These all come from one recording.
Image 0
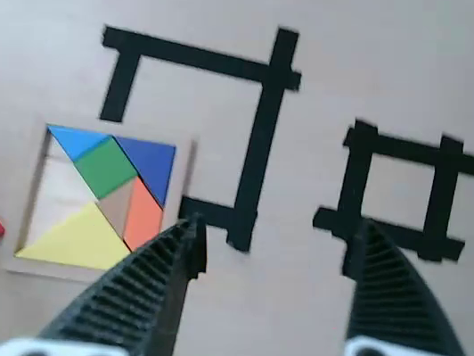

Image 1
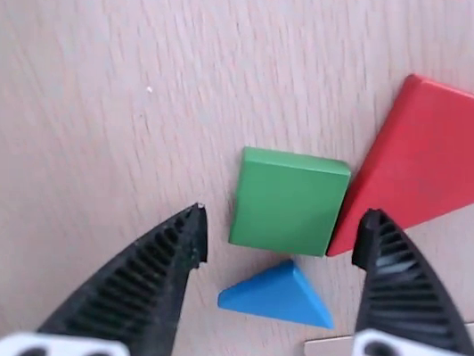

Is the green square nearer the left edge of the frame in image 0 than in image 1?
yes
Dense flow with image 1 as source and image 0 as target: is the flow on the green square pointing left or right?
left
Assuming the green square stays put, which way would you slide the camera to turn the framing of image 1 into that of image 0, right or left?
right
